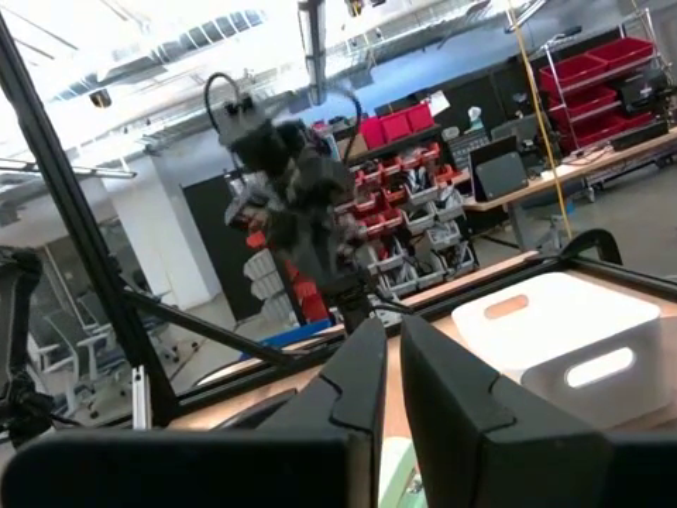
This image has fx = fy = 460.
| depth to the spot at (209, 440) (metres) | 0.03 |
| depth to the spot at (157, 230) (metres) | 4.96 |
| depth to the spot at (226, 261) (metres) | 4.40 |
